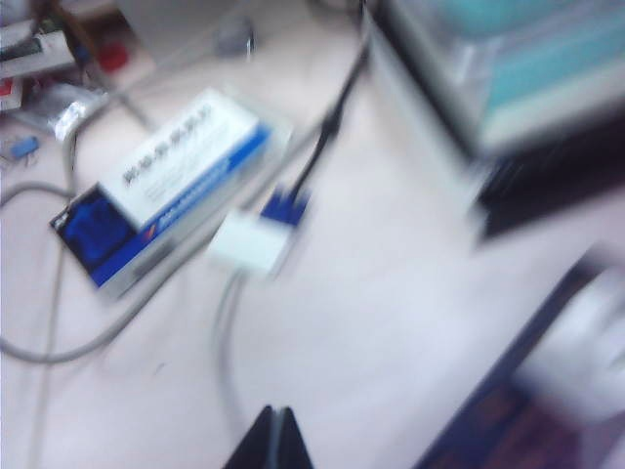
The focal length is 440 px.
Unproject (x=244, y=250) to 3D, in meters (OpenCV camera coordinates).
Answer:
(-0.061, 0.012, 0.355)

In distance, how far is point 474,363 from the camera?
0.966ft

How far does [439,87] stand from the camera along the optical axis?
12.52 inches

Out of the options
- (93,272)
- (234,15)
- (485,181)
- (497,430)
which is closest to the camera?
(497,430)

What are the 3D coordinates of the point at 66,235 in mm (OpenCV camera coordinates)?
(-219, 0, 384)

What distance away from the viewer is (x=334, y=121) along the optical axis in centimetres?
41.2

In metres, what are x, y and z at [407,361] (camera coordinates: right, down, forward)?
(0.059, 0.086, 0.303)

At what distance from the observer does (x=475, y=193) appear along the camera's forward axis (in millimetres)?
299

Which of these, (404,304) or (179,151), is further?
(179,151)

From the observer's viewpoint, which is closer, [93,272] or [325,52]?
[93,272]

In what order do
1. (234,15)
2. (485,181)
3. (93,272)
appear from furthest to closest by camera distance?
(234,15) → (93,272) → (485,181)

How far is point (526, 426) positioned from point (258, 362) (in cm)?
17.7

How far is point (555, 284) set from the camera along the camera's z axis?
0.311 metres

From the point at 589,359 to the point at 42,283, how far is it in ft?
1.345

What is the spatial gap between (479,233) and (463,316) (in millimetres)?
62

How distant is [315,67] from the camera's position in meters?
0.460

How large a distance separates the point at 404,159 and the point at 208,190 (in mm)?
172

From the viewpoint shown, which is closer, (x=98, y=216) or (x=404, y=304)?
(x=404, y=304)

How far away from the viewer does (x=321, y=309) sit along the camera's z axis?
333 mm

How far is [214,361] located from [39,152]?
0.325 m

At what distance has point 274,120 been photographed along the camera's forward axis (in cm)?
43.5

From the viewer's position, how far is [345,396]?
299mm

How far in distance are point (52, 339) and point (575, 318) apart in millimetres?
371
